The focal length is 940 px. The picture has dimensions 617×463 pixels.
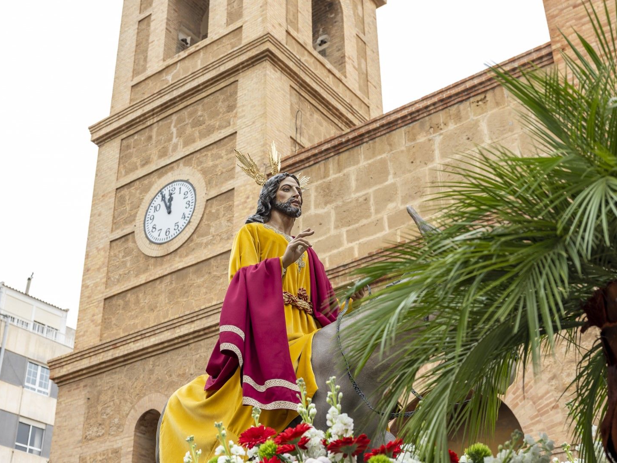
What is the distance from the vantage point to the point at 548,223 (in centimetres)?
363

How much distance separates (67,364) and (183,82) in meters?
5.17

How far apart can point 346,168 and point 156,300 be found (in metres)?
4.17

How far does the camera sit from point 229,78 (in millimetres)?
15849

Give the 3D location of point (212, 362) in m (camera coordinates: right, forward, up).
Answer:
(-0.57, 5.58, -0.78)

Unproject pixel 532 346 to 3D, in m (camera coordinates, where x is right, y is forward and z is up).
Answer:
(0.79, 3.33, -0.40)

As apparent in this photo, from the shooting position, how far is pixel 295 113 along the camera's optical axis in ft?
51.1

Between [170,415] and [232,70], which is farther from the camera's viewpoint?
[232,70]

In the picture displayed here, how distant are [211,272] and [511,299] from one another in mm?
11028

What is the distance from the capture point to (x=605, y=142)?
371cm

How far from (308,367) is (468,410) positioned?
1358 mm

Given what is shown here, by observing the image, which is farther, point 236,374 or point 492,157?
point 492,157

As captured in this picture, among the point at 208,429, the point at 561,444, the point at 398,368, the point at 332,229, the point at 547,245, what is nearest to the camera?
the point at 547,245

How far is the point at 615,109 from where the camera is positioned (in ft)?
12.2

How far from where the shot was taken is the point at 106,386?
47.7 ft

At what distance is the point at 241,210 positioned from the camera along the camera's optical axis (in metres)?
14.1

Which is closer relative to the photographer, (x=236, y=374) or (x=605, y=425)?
(x=605, y=425)

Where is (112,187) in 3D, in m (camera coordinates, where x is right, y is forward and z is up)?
(-3.47, 16.62, 0.77)

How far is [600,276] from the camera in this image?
381cm

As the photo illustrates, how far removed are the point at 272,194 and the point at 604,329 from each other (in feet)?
10.1

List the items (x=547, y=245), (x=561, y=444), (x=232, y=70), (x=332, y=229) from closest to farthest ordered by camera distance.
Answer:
1. (x=547, y=245)
2. (x=561, y=444)
3. (x=332, y=229)
4. (x=232, y=70)

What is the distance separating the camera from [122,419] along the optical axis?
1405 cm

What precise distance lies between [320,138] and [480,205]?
40.4 ft
